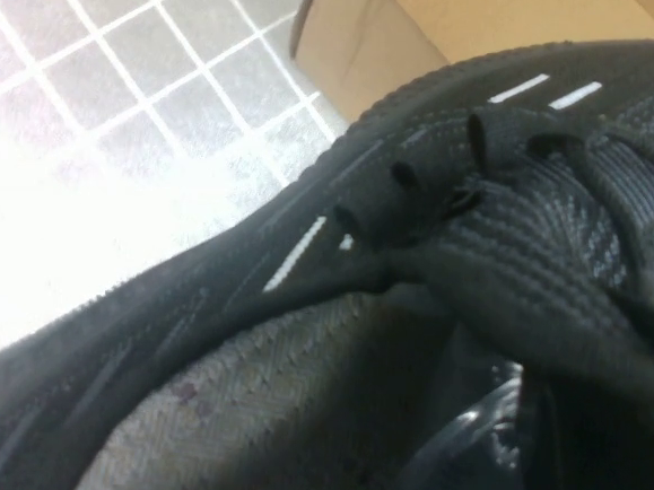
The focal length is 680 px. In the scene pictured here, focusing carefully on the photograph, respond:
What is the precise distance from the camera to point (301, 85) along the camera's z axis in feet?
1.340

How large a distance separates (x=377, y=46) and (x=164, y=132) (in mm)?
137

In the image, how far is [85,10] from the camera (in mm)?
393

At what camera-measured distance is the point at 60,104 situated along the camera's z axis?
1.251 ft

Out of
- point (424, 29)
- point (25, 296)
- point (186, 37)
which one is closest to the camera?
point (424, 29)

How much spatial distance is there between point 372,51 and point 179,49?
0.129 meters

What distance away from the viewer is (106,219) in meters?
0.375

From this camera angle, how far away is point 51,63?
15.14 inches

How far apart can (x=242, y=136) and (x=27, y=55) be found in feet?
0.411

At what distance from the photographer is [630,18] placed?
0.452 m

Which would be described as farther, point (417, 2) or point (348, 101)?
point (417, 2)

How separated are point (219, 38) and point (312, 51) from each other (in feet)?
0.204

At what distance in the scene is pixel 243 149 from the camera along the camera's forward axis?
0.395 metres

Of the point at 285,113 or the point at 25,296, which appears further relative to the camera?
the point at 285,113

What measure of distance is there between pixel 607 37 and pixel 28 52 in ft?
1.160

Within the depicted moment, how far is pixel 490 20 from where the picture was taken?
433 millimetres

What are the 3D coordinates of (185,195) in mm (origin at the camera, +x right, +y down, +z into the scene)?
(-80, -28, 385)

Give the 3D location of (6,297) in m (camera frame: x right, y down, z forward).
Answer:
(-0.168, 0.028, 0.359)

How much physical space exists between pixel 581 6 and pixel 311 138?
20.1 centimetres

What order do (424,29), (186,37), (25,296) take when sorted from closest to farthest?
(424,29), (25,296), (186,37)

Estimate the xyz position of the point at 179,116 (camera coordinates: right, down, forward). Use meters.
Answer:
(-0.085, -0.074, 0.392)

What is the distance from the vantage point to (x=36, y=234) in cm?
36.7

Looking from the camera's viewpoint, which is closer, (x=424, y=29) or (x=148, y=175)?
(x=424, y=29)
